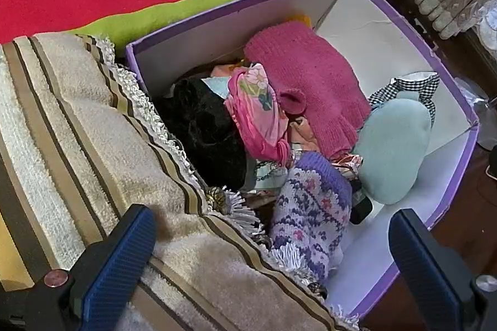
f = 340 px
Excluding the object nearer the left edge of the view, which one remains, the pink floral pouch or the pale green plush?
A) the pale green plush B) the pink floral pouch
Answer:
A)
Which side of the pale green plush, left or right from the camera's view, is farther from the pink knit glove for a hand to reach in?
A) left B) right
Answer:
B)
If one arm comes in from the left edge of the photo and another from the right, which arm is farther from the purple-edged cardboard box at (x=454, y=177), right or left?
A) left B) right
Answer:
A)
Is the claim 'the pink floral pouch is nearer the camera than the pale green plush' false?
A) no B) yes
Answer:
A)
